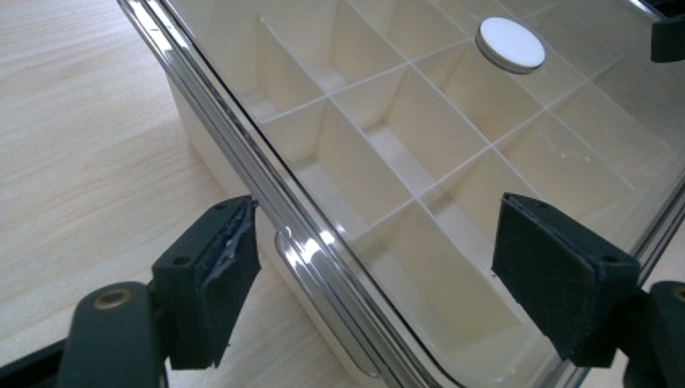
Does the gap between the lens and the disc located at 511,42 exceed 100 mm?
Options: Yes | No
Yes
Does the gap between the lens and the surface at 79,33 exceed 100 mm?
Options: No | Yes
Yes
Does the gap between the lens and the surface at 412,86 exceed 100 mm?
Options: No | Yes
Yes
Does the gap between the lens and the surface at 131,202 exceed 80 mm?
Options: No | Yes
Yes
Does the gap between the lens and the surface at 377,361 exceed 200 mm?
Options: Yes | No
No
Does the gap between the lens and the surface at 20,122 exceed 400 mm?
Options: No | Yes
No
